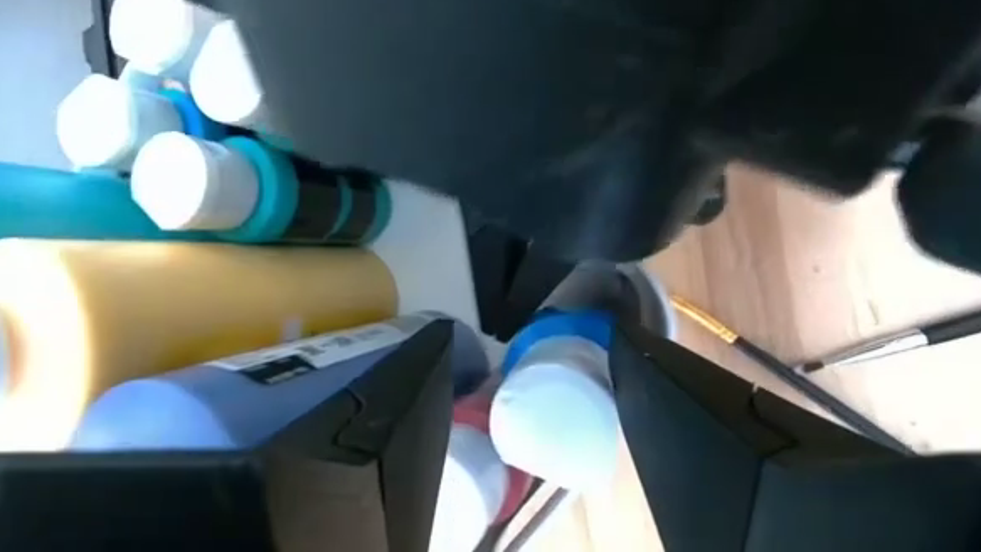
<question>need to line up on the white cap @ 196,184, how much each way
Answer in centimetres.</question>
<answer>left: 9, up: 2</answer>
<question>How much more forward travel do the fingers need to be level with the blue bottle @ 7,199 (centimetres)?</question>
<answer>3</answer>
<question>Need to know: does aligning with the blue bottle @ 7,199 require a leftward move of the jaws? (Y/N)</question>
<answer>Y</answer>
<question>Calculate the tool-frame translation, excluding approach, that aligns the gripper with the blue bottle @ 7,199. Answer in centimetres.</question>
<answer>left: 13, up: 2</answer>
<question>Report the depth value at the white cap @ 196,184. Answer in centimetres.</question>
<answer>14</answer>
